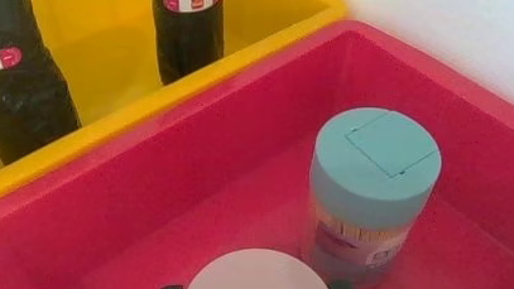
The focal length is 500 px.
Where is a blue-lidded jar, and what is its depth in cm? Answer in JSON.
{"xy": [376, 165], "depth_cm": 18.9}
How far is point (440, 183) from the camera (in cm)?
26.9
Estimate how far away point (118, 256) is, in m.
0.255
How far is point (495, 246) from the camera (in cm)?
25.5
